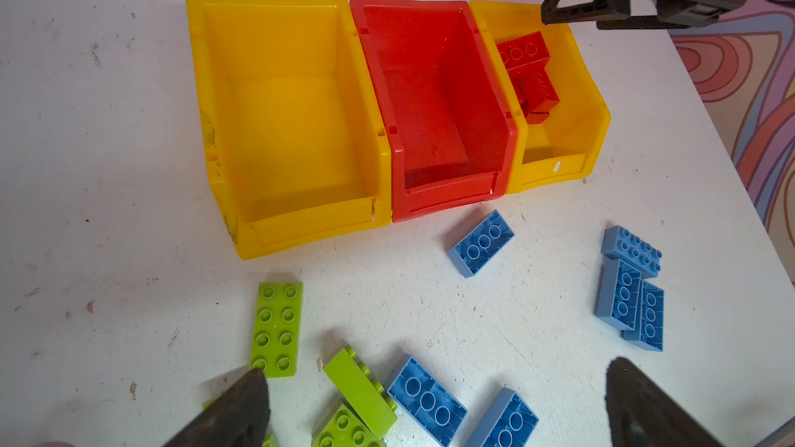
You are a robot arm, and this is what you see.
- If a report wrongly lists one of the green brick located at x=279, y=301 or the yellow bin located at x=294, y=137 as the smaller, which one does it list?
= the yellow bin
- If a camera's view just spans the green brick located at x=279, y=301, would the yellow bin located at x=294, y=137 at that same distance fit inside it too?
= no
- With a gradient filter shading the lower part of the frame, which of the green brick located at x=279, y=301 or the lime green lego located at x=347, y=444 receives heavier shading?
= the lime green lego
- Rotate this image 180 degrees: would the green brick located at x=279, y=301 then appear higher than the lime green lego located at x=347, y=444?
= no
